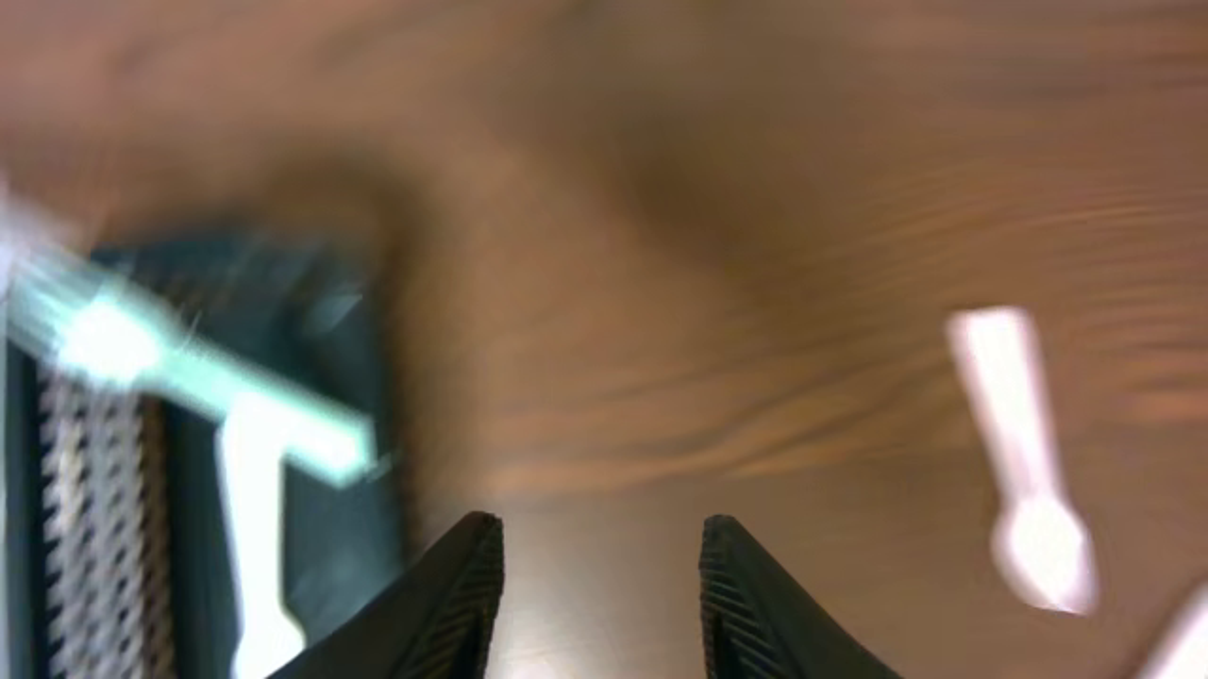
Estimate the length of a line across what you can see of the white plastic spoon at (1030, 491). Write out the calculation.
Physical size ≈ 16.2 cm
Opposite edges: (993, 309), (1054, 608)
Apparent size = sqrt((1054 - 993)^2 + (608 - 309)^2) = 305 px
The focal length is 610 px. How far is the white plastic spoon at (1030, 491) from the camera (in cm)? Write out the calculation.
Depth = focal length * physical size / apparent size = 610 * 16.2 / 305 = 32.4 cm
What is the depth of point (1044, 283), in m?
0.343
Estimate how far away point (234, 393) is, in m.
0.299
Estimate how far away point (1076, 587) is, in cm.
32.4
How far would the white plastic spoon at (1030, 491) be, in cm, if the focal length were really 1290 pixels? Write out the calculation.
Depth = focal length * physical size / apparent size = 1290 * 16.2 / 305 = 68.5 cm
